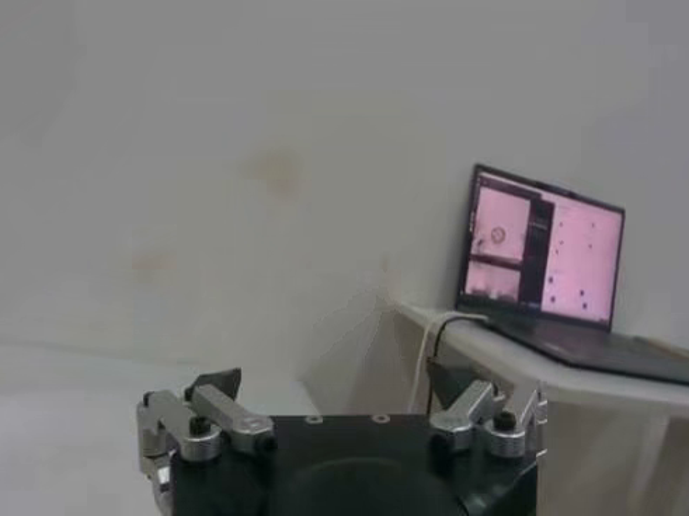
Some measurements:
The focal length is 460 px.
Tell me: point (141,91) or point (647,191), which is nearer the camera? Tell me briefly.
Depth-wise, of point (141,91) and point (647,191), the nearer is point (141,91).
Point (141,91) from the laptop at pixel (550,274), distance? I need it in cm. Answer in a sentence.
As the crow flies, point (141,91) to the laptop at pixel (550,274) is 73.8 cm.
Between the laptop at pixel (550,274) and point (86,289), which is nearer the lens? Answer in a sentence.
Between the laptop at pixel (550,274) and point (86,289), the nearer to the camera turns out to be point (86,289).
Find the distance between point (456,159) and point (448,39). I need it in cm. Tell me briefly.
The distance separating point (456,159) and point (448,39) is roughly 19.5 cm.
Can you tell how far point (456,159) is from the camera? I need it in cm. Tell me briefly.
The distance from the camera to point (456,159) is 81.0 cm.
